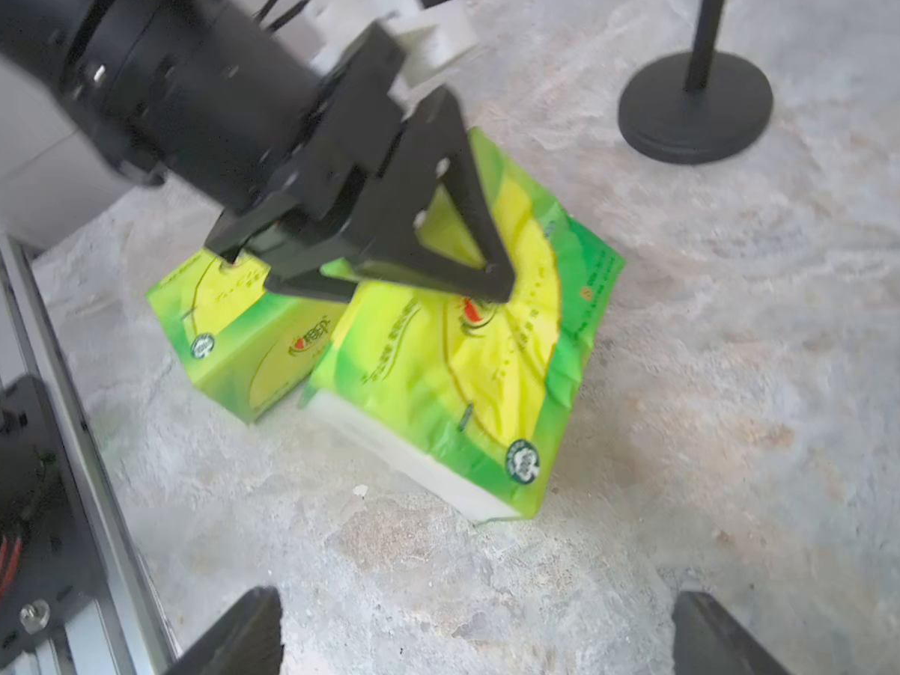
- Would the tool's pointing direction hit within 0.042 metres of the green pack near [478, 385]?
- yes
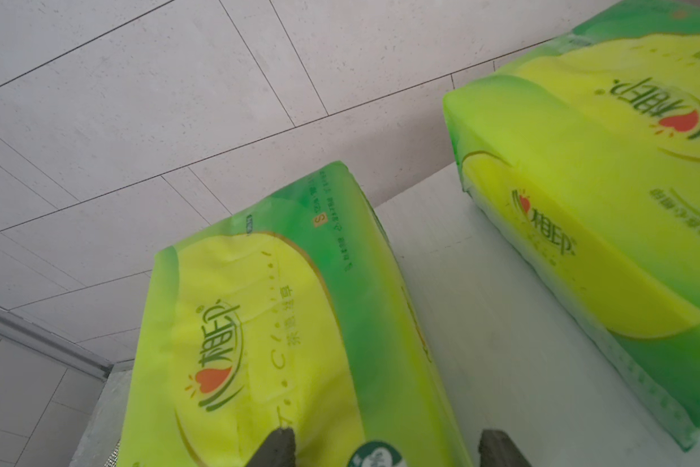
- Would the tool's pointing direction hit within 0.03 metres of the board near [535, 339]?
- no
